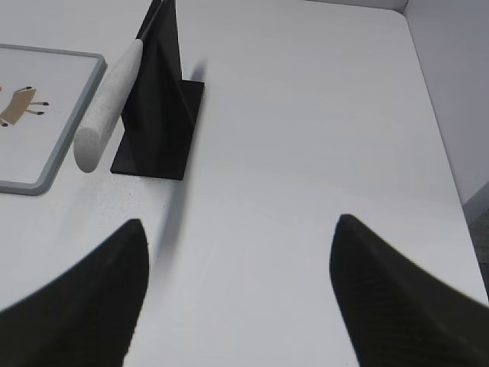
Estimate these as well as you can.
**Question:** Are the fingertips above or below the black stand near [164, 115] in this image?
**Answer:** below

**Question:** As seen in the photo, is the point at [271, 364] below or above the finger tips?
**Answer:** below

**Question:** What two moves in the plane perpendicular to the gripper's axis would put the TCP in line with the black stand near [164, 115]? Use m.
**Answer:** 0.08 left and 0.04 down

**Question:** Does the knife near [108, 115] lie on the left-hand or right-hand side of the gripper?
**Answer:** left

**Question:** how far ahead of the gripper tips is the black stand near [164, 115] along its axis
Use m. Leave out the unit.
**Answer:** 0.30

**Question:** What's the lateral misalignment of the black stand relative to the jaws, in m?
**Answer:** 0.08 left

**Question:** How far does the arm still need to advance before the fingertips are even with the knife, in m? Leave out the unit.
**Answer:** 0.16

